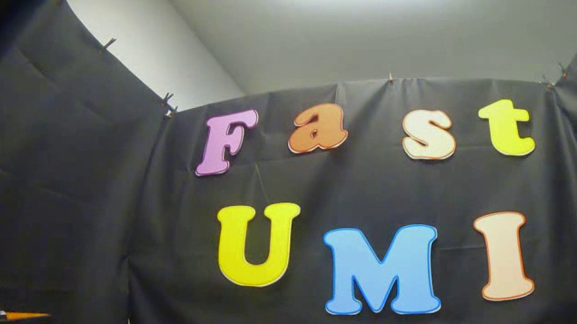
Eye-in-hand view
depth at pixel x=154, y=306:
101.8 cm
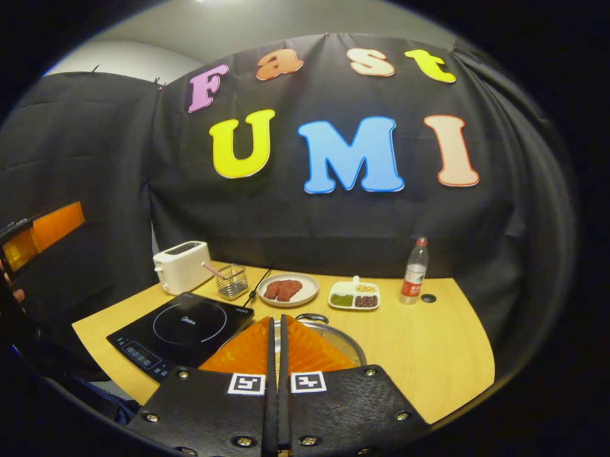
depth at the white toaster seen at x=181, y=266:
61.9 cm
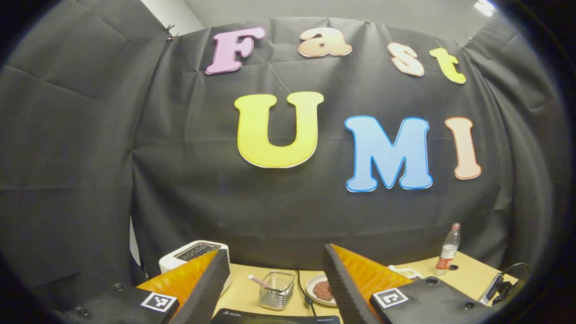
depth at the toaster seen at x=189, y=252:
43.7 cm
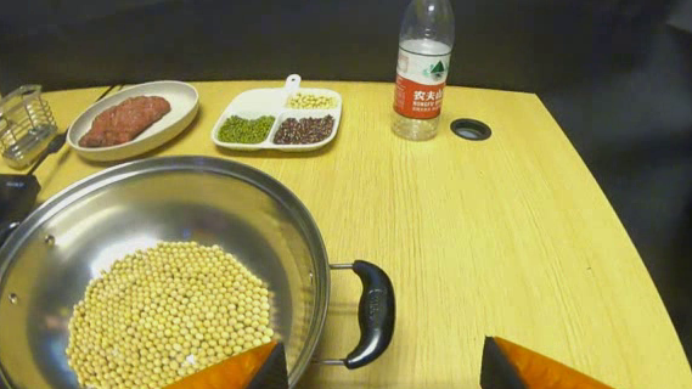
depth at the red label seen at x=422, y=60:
40.2 cm
